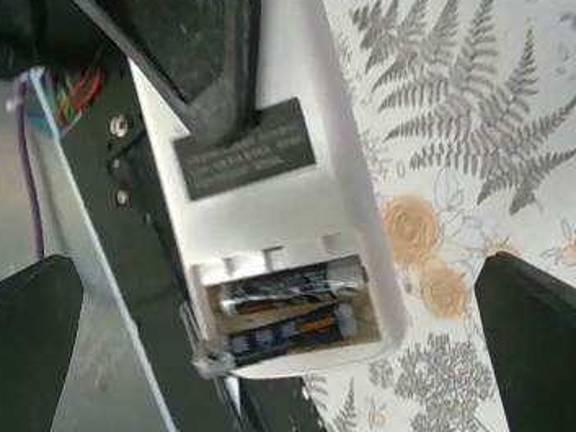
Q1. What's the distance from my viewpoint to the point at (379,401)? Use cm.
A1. 43 centimetres

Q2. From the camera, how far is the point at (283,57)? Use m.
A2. 0.17 metres

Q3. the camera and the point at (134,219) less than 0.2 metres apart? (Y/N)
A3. N

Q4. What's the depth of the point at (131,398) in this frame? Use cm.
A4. 55 centimetres

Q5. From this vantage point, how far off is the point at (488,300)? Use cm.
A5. 14 centimetres

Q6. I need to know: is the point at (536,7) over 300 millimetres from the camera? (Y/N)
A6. Y

